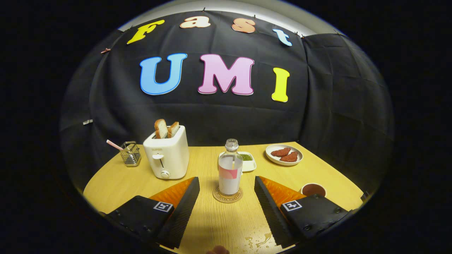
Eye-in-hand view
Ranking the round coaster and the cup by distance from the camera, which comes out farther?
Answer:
the round coaster
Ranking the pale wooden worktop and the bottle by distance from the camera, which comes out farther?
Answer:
the pale wooden worktop
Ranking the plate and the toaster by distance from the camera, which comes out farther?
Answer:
the plate
